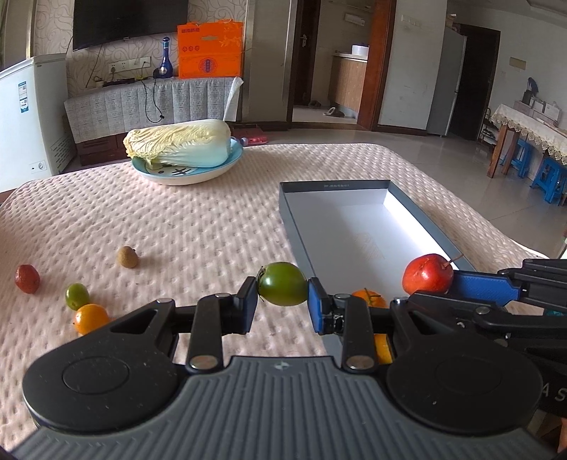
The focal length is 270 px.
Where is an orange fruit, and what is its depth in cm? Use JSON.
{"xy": [91, 317], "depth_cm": 16.9}
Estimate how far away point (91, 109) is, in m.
1.252
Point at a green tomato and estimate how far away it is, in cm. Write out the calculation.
Position in the image: (282, 283)
Edge pixels: (280, 261), (284, 306)
Size in pixels = sqrt((284 - 280)^2 + (306 - 261)^2) = 45 px
Real size: about 2.6 cm
Depth = focal length * real size / size in pixels = 270 * 2.6 / 45 = 15.6 cm
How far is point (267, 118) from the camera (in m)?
2.107
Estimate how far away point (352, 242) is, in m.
0.310
